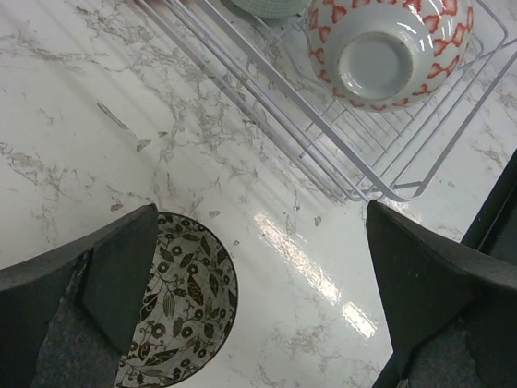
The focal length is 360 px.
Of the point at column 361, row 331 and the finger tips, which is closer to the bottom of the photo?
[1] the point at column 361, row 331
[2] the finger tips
1
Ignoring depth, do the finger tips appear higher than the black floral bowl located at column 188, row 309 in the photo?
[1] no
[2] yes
2
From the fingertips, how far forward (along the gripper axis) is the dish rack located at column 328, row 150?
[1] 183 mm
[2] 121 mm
1
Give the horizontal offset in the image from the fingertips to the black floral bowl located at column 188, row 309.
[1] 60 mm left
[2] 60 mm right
1
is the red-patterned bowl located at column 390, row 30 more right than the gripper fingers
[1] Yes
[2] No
1
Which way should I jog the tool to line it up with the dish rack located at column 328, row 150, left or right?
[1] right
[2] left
1
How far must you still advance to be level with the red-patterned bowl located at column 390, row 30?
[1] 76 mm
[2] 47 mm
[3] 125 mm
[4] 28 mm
3
